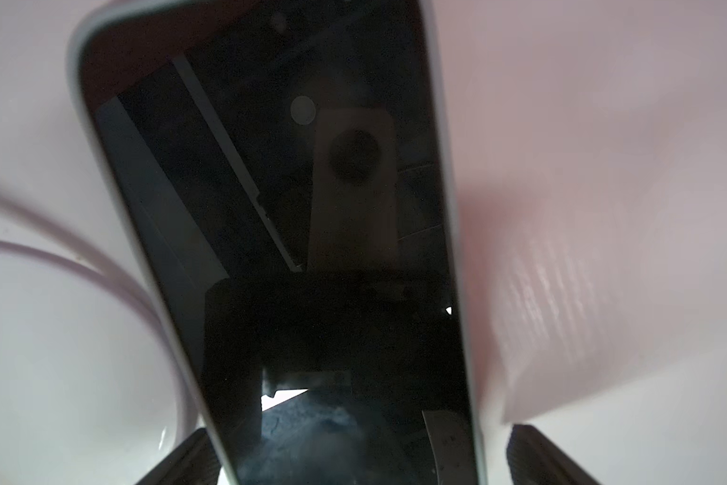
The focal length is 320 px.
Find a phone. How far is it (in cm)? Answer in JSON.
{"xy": [257, 99], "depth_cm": 6.8}
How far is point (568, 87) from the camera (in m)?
0.07
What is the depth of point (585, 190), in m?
0.08
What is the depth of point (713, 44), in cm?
7.3
